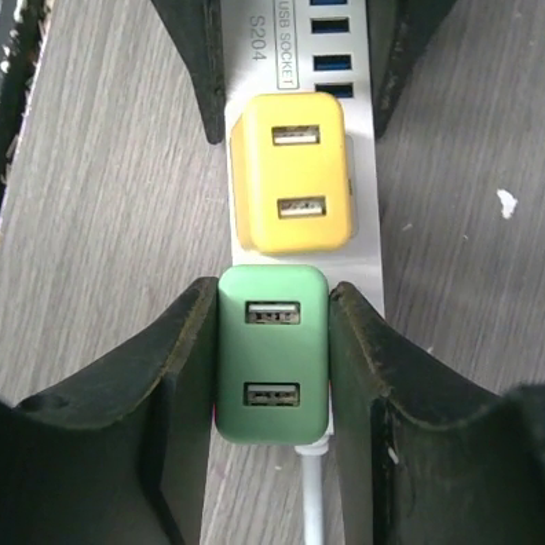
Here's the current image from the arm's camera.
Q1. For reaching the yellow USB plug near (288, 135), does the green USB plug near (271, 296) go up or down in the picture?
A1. up

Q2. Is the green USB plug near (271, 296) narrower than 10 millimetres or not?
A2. no

